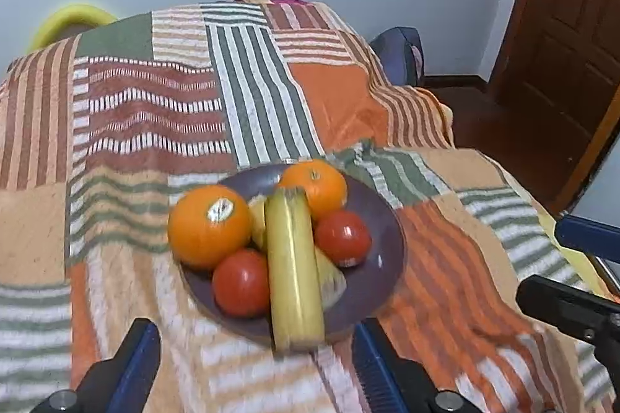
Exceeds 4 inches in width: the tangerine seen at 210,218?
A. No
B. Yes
A
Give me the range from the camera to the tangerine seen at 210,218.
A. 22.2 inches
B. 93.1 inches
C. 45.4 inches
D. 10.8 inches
D
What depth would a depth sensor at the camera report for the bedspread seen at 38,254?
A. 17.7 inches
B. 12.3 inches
B
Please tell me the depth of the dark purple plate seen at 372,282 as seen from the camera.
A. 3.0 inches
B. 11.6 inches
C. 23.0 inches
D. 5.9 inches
B
